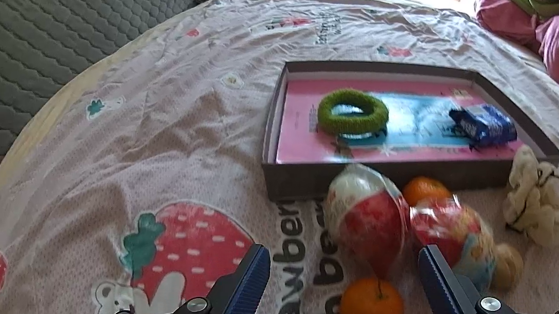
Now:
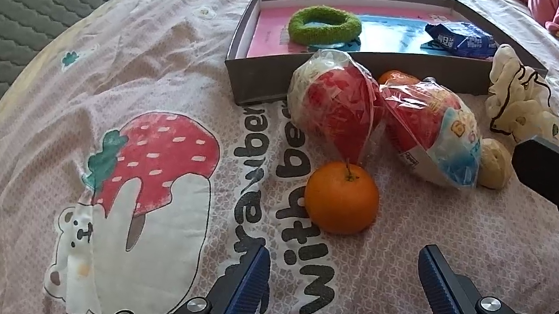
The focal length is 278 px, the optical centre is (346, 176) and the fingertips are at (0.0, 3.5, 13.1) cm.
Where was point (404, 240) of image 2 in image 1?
out of view
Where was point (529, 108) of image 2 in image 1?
[543, 214]
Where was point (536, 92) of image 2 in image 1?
[550, 187]
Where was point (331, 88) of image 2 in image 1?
[367, 218]
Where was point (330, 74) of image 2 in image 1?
[366, 202]
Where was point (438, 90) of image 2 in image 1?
[462, 216]
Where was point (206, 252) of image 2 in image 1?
out of view
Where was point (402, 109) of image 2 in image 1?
[430, 237]
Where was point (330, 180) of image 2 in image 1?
[364, 299]
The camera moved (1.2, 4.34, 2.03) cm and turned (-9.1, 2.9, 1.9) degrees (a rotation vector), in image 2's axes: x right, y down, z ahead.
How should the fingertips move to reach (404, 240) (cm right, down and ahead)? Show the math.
Same point in image 1: out of view, so can't triangulate
Depth ≈ 14.1 cm
Right of the camera ≈ 3.0 cm
Down from the camera ≈ 3.4 cm
From the fingertips = (right, down, depth) − fingertips = (3.0, 3.4, 14.1) − (0.0, 3.5, 13.1) = (3.0, -0.1, 1.0) cm
Between the fingers? maybe
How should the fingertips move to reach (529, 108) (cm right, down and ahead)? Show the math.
Same point in image 1: (543, 214)
Lens distortion: too large to triangulate
Depth ≈ 16.1 cm
Right of the camera ≈ 12.9 cm
Down from the camera ≈ -4.8 cm
From the fingertips = (right, down, depth) − fingertips = (12.9, -4.8, 16.1) − (0.0, 3.5, 13.1) = (12.9, -8.3, 3.0) cm
Between the fingers? no
